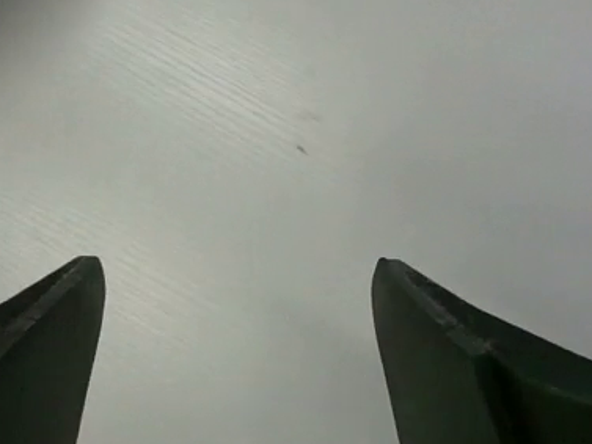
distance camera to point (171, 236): 324 mm
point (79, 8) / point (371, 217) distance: 194 mm
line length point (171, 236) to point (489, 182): 161 mm
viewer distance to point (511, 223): 306 mm
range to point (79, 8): 324 mm
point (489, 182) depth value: 306 mm
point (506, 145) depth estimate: 304 mm
